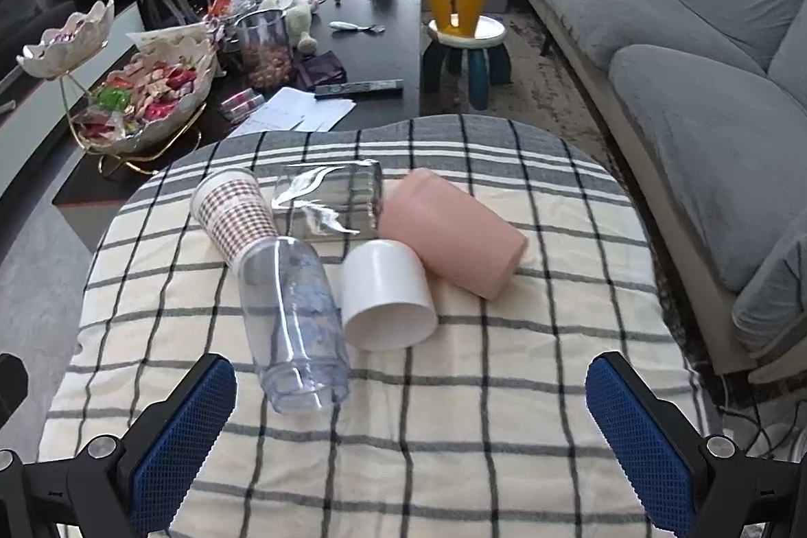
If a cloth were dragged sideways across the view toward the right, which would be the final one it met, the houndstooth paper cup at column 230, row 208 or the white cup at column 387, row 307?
the white cup
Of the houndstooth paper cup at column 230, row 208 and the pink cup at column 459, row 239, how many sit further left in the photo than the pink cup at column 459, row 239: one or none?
one
